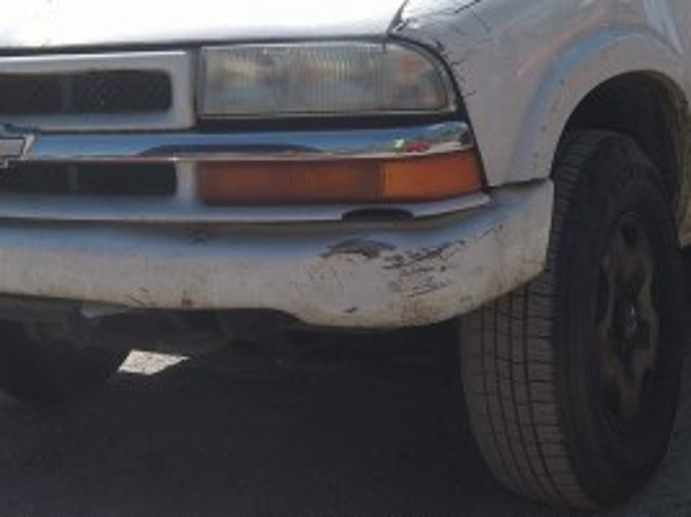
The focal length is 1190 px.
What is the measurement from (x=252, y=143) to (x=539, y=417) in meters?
0.84

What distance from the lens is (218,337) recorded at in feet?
7.88

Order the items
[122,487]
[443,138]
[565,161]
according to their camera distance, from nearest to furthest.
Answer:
[443,138] < [565,161] < [122,487]

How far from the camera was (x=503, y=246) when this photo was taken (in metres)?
2.28

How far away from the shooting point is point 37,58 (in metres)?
2.45

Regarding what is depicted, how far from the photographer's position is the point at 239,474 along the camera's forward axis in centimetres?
317

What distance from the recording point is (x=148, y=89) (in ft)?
7.73

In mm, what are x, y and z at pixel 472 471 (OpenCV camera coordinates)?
(331, 560, 3160)

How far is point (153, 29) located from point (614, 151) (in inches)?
43.2

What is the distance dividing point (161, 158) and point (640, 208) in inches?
46.6

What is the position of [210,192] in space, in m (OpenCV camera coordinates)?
(-0.26, -0.13, 2.27)

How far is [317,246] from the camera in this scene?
218cm

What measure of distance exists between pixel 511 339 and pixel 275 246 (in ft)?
1.88

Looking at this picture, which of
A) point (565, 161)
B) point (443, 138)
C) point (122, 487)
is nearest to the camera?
point (443, 138)

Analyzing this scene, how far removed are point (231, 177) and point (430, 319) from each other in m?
0.46

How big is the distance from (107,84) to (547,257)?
97 cm

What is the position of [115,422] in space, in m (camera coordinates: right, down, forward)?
(-0.70, 0.50, 3.58)

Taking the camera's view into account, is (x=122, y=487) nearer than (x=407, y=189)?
No

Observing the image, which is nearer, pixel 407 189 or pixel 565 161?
pixel 407 189

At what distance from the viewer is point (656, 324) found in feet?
9.74

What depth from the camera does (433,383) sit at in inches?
151

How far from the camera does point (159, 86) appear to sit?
2.34m
